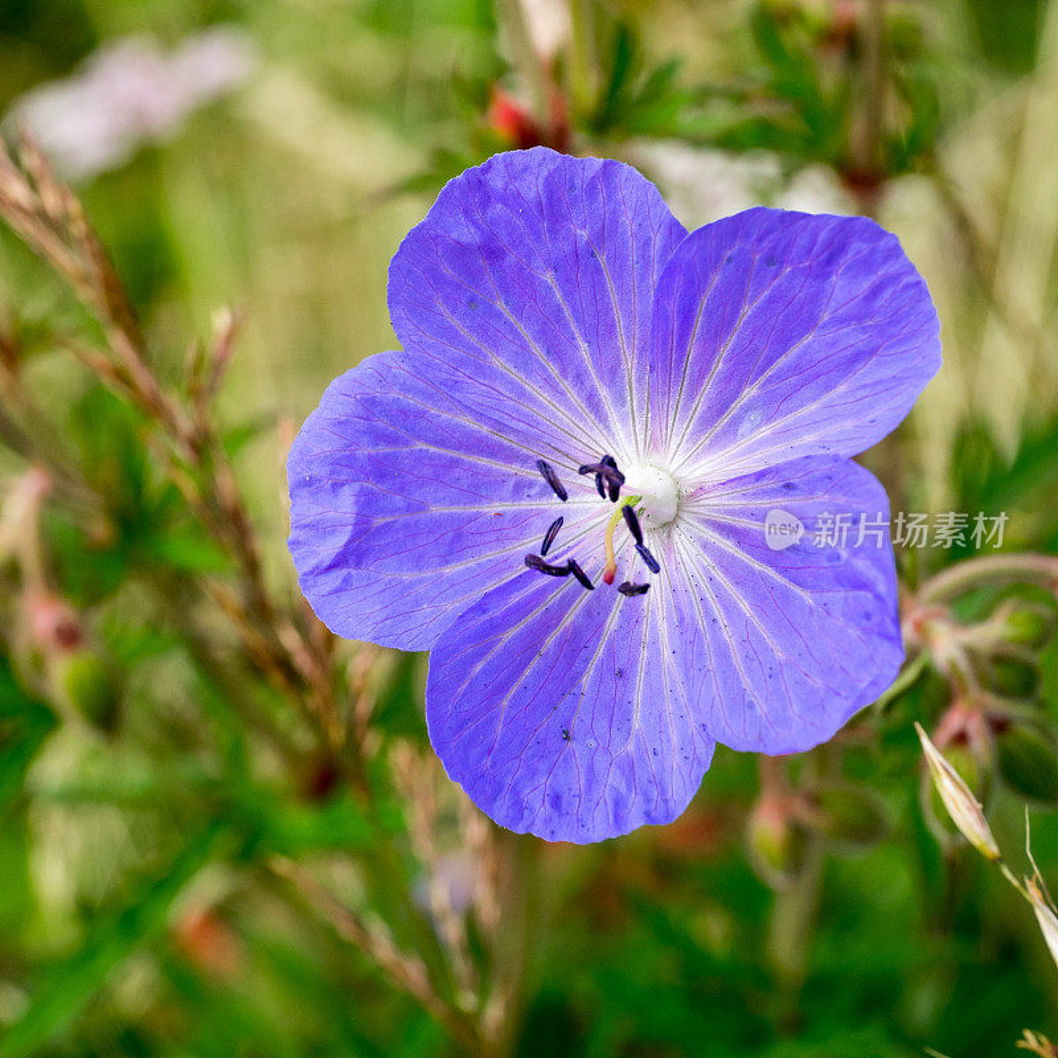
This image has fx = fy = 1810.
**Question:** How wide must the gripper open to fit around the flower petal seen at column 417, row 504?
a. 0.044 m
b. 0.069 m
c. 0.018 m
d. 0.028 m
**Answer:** c. 0.018 m

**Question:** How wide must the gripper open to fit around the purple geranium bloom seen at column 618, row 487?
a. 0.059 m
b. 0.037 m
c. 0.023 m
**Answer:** b. 0.037 m

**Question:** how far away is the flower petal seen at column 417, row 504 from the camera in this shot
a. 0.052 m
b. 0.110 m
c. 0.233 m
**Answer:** b. 0.110 m

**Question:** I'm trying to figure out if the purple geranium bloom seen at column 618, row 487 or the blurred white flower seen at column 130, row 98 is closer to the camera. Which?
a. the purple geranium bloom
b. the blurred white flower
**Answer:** a. the purple geranium bloom

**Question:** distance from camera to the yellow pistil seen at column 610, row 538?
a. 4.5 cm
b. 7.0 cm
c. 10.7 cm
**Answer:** c. 10.7 cm

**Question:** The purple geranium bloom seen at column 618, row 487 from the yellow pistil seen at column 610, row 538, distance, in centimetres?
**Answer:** 0.4 cm

